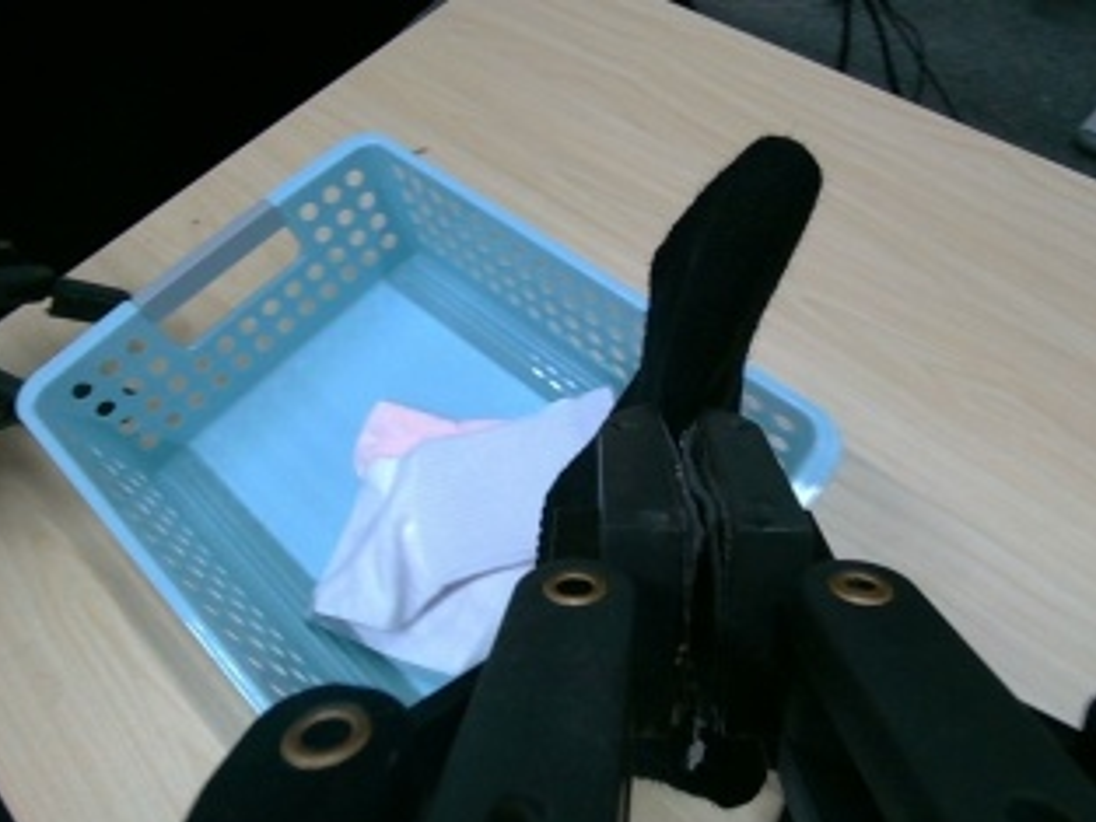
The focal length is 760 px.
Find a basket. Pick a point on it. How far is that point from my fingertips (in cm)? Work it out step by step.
Where the fingertips would meet: pixel (668, 463), depth ≈ 11.2 cm
Basket: pixel (166, 358), depth ≈ 36.9 cm
Ahead = object depth − fingertip depth = 36.9 − 11.2 = 25.7 cm
Right of the fingertips ≈ -22.4 cm
Down from the fingertips ≈ -3.6 cm
Straight-line distance = √(ahead² + right² + down²) = √(25.7² + (-22.4)² + (-3.6)²) = 34.3 cm
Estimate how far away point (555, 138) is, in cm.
49.4
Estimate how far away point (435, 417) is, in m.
0.383
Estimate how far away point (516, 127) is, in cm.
50.4
